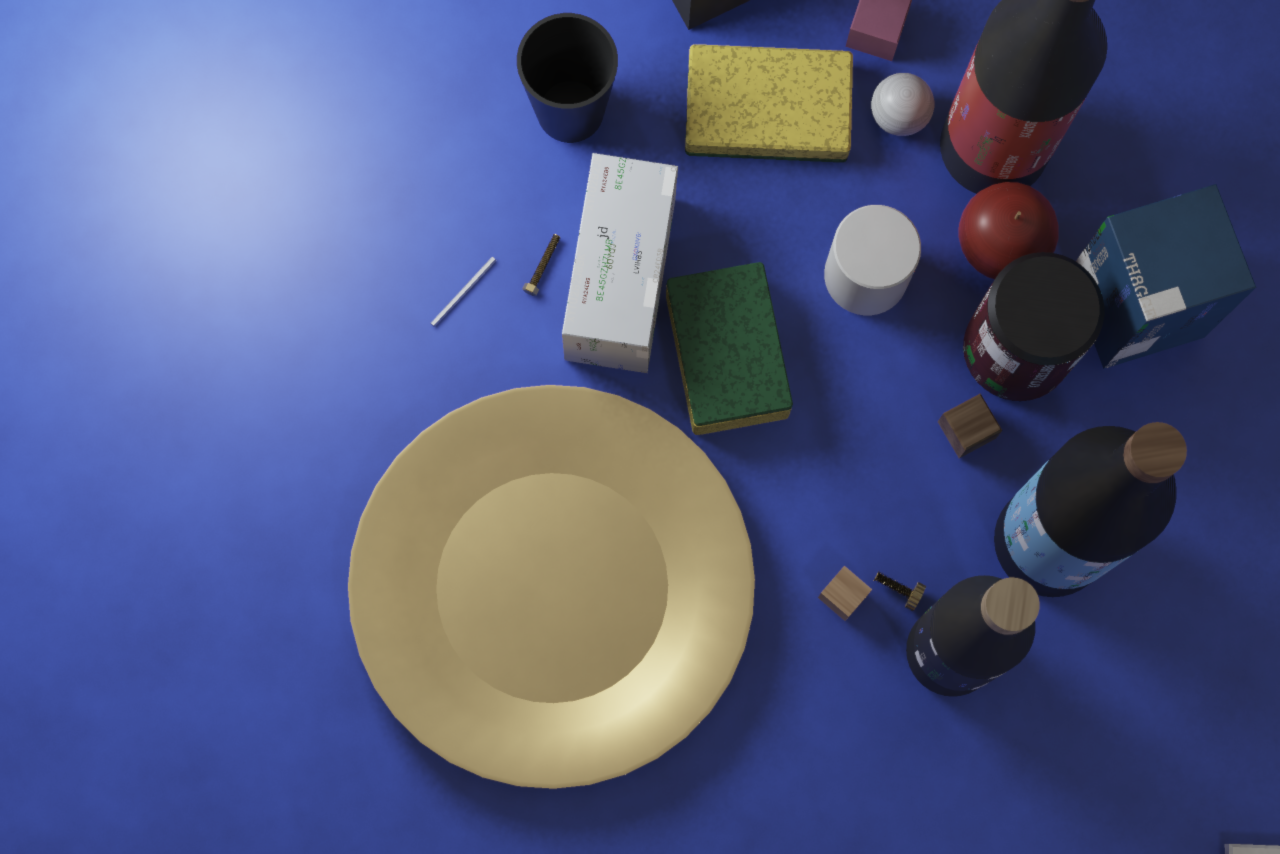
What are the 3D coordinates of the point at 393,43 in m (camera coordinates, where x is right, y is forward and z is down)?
(-0.172, 1.548, -0.268)

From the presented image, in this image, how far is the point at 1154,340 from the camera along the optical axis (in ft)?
4.78

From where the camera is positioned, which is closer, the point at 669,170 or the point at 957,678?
the point at 957,678

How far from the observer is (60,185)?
4.998 feet

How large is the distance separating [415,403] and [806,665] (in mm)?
315

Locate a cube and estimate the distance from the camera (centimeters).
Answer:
(844, 593), 144.5 centimeters

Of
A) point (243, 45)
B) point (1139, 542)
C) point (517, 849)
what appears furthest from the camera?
point (243, 45)

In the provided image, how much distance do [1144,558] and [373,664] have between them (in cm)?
51.4

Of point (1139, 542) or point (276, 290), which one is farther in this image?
point (276, 290)

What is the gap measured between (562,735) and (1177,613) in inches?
16.32

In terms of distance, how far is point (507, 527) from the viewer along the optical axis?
147.2 cm

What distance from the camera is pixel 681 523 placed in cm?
146.8

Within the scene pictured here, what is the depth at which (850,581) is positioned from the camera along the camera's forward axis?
1.45 m

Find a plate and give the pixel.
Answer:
(551, 586)

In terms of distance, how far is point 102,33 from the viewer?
154.7 cm

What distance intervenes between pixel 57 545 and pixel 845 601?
522mm

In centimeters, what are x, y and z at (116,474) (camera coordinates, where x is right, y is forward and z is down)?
(-35.0, 148.1, 3.2)

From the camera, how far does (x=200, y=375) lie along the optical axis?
4.909ft

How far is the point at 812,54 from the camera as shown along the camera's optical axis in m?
1.52
